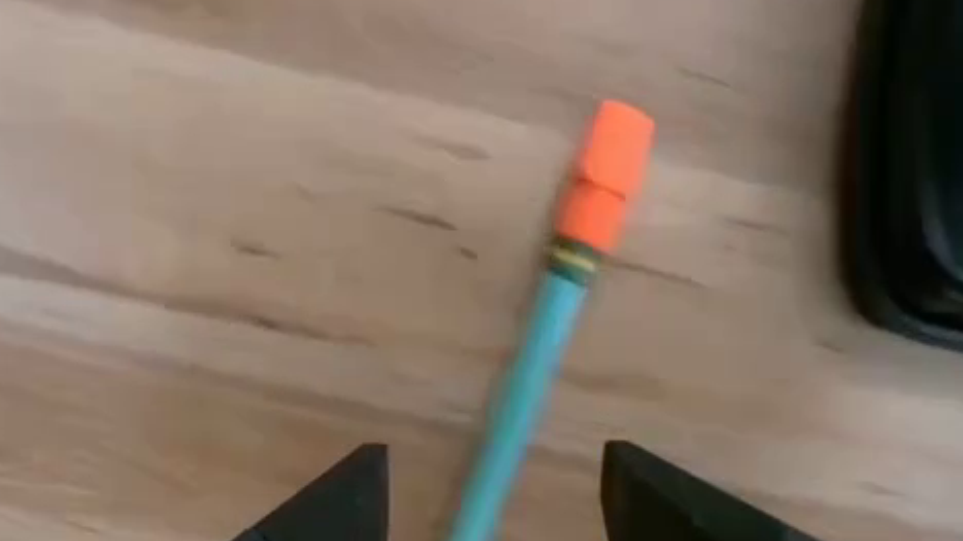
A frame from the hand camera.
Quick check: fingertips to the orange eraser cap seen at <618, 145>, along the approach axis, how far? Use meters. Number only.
0.029
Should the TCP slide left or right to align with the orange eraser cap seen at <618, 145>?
right
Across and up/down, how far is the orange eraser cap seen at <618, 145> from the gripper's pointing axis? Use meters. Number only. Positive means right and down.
0.021, -0.049
